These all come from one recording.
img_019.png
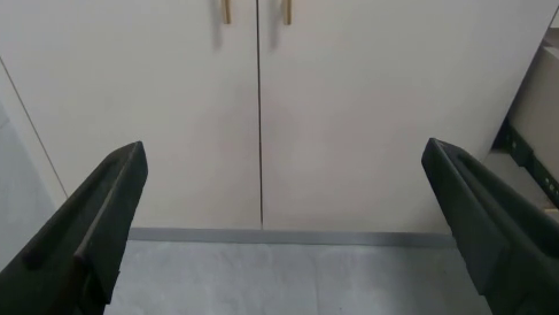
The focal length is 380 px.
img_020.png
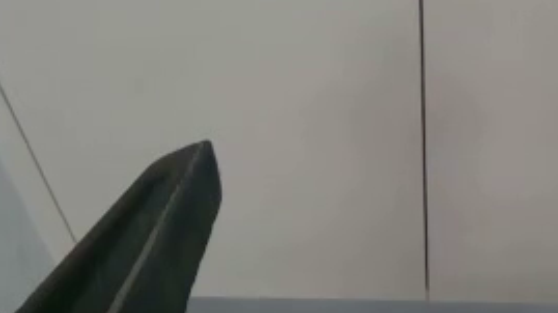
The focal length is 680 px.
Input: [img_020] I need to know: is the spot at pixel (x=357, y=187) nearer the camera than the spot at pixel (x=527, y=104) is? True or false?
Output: False.
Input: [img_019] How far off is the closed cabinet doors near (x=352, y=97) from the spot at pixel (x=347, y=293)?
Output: 44.3 cm.
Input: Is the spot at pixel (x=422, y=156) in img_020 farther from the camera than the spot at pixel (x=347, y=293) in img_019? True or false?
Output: False.
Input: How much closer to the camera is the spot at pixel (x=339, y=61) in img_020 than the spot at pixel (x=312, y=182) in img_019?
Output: 11.1 cm.
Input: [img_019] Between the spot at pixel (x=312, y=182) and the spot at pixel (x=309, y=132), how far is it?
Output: 11.6 cm.
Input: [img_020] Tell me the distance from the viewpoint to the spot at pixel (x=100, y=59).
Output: 66.9 cm.
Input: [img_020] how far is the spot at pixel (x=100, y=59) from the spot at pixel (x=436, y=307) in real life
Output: 49.2 cm.
